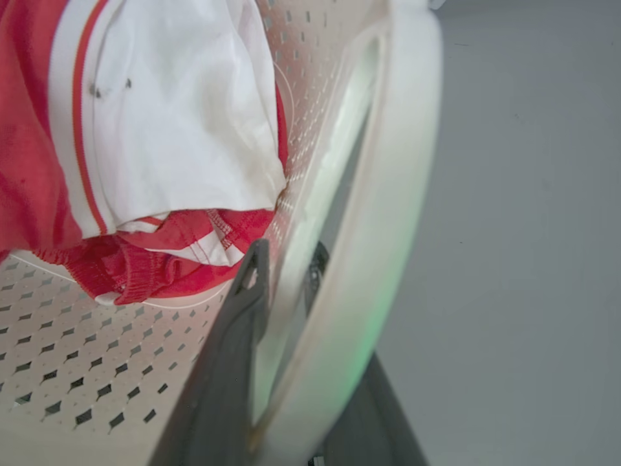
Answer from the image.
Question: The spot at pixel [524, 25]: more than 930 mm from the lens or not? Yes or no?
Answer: no

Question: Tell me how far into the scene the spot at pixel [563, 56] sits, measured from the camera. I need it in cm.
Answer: Approximately 40.5 cm.

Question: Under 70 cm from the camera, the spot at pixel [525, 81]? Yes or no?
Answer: yes

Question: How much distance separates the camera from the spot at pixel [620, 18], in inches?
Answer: Somewhere near 17.0 in.

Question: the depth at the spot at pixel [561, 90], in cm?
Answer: Estimated at 40.2 cm.

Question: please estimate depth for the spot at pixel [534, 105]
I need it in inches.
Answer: 15.6 in.

